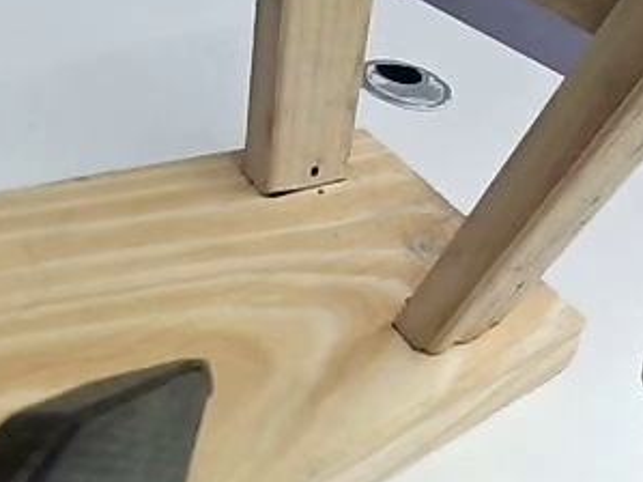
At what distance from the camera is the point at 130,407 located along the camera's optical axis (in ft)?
0.265

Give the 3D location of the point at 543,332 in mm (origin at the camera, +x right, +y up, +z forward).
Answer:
(73, -30, 206)

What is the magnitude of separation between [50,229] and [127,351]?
5.5cm

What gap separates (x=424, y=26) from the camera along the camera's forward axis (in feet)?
1.428

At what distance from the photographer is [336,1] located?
210mm

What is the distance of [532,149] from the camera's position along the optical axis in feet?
0.487

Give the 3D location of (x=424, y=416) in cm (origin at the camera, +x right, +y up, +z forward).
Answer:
(2.9, -5.0, 18.1)

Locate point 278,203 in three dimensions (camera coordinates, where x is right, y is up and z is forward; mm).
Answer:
(-14, 13, 240)

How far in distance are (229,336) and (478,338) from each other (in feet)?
0.246

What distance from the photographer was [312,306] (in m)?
0.203

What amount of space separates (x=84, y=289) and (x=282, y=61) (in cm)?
8.9

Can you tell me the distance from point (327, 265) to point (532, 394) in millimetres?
86

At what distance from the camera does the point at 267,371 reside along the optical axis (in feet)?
0.600

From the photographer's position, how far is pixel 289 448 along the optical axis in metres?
0.165

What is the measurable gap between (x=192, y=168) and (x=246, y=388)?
0.098 metres

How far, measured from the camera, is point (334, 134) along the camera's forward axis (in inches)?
9.48

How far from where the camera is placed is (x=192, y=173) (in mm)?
246

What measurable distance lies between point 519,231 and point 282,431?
0.079 meters
